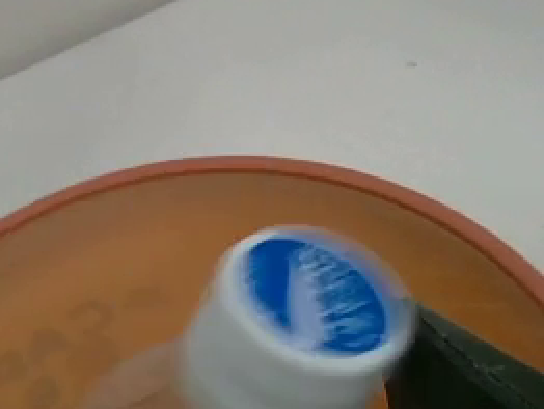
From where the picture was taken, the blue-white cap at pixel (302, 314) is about 12.4 centimetres away.
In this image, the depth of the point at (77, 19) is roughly 76.5 centimetres.
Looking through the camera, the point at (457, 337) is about 12.5 centimetres away.
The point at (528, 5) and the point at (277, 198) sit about 47.7 centimetres from each other.
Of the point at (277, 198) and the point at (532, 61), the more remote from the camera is the point at (532, 61).
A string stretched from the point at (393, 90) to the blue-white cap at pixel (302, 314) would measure 54.5 centimetres.
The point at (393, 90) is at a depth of 65.2 centimetres.
